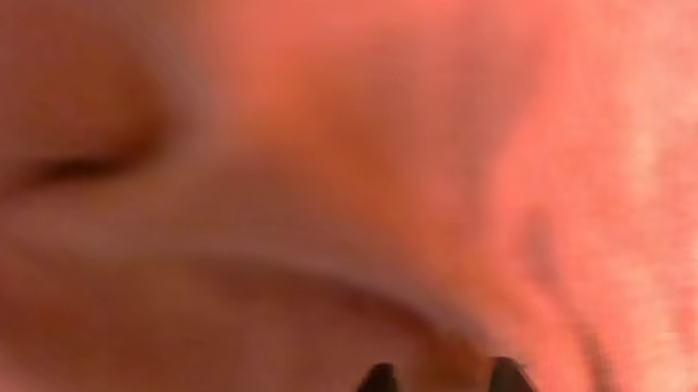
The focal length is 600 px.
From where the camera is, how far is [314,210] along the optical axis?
103mm

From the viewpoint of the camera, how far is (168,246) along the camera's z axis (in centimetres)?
11.0

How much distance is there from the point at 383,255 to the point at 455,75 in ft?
0.106

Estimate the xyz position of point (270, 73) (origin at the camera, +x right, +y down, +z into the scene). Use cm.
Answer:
(-1.2, -2.0, 10.1)

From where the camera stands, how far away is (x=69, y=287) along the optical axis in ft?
0.385

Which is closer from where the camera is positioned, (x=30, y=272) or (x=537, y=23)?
(x=537, y=23)

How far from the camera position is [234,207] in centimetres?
10.6

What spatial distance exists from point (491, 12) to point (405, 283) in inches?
1.84

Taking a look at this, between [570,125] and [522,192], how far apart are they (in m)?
0.013

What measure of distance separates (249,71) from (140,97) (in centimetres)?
2.0

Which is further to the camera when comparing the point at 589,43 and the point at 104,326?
the point at 104,326

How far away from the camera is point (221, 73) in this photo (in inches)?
4.05

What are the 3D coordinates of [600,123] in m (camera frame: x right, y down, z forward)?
(0.041, -0.012, 0.092)

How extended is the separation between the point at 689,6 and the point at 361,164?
5.9 centimetres

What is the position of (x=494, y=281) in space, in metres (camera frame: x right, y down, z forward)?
(0.025, 0.014, 0.099)

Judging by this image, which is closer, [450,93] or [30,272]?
[450,93]

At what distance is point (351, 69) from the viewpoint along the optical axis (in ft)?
0.322

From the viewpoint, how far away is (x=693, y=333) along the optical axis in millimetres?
98

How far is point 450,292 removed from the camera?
10.1 cm

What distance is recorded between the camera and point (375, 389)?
0.271ft

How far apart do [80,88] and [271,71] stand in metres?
0.034
